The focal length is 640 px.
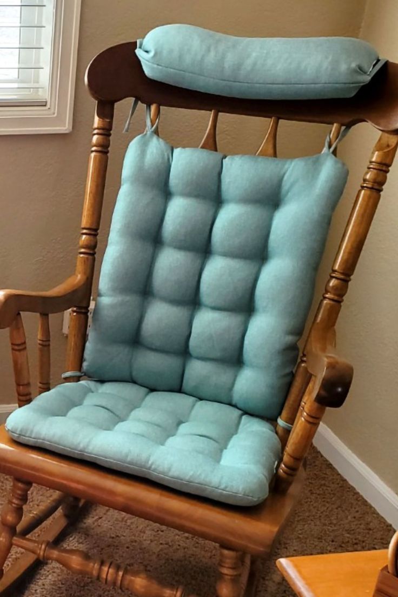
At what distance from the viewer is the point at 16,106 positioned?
1511 millimetres

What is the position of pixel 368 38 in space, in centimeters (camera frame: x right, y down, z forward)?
(45, -68, 168)

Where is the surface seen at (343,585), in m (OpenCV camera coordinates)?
(0.18, 0.35, 0.78)

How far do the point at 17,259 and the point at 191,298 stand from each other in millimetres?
552

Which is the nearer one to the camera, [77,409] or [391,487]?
[77,409]

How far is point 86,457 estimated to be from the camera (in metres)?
1.00

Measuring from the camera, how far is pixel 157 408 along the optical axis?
1.20m

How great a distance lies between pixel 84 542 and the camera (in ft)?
4.64

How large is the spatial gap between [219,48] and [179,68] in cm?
8

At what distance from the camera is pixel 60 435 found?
3.30 ft

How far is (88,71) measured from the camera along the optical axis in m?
1.27

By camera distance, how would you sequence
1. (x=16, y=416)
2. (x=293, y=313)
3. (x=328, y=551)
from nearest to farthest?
(x=16, y=416) → (x=293, y=313) → (x=328, y=551)

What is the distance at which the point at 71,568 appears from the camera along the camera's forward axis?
3.54ft

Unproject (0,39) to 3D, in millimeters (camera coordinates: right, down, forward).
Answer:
(-467, -611, 1509)

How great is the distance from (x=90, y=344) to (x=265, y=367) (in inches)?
14.0

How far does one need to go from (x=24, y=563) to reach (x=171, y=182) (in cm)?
81

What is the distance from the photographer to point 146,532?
57.9 inches

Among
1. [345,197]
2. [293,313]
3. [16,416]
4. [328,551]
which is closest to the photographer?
[16,416]

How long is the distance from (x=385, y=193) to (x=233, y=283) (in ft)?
1.96

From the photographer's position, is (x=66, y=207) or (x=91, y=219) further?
(x=66, y=207)

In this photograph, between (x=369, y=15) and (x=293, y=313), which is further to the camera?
(x=369, y=15)

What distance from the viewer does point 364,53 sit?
3.82ft

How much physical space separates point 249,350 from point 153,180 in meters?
0.39
